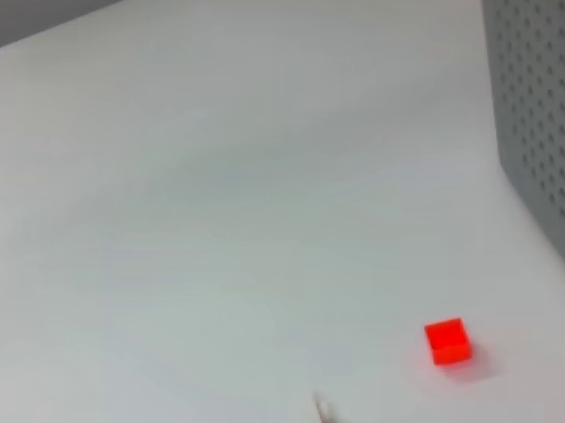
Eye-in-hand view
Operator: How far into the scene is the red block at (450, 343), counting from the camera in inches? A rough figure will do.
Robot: 15
